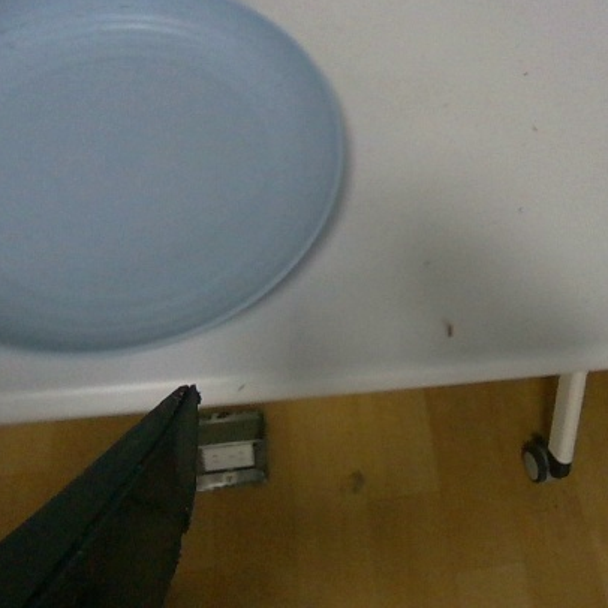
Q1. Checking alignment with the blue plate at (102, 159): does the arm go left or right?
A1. left

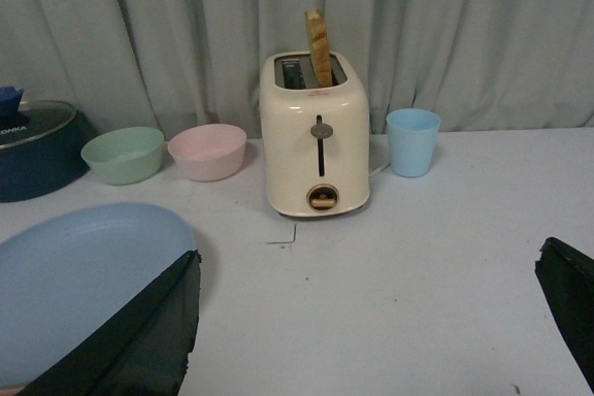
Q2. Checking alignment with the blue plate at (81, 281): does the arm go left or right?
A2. left

